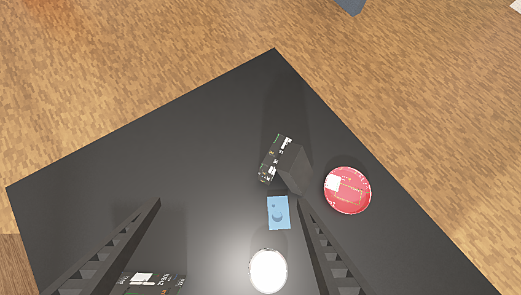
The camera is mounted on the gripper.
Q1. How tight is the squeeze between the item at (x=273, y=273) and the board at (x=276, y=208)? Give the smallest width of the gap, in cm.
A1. 4

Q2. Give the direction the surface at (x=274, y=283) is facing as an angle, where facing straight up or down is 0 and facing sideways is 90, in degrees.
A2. 0

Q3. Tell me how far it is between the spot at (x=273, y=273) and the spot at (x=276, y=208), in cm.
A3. 14

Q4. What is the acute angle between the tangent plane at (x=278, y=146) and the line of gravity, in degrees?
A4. 90

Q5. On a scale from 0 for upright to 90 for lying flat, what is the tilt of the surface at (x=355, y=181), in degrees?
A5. 90

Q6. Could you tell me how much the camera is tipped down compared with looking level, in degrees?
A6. 69

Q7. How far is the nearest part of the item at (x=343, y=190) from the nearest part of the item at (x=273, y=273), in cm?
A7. 17

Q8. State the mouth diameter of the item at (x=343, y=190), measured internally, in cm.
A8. 12

